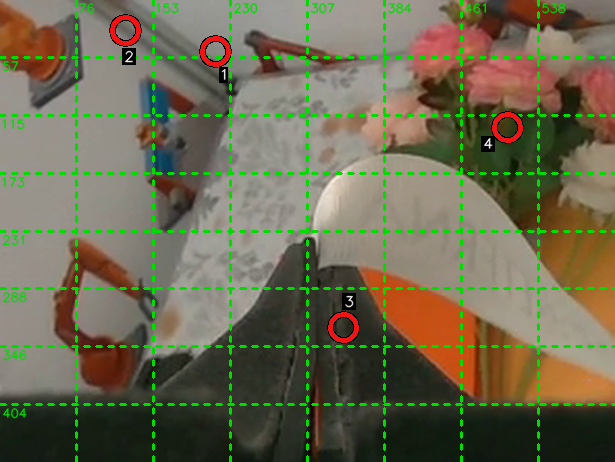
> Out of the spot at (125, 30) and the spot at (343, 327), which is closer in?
The spot at (343, 327).
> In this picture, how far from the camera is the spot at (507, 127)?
65.2 centimeters.
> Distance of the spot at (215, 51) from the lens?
107.0 centimeters.
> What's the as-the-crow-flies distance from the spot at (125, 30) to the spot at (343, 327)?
98.1 centimeters.
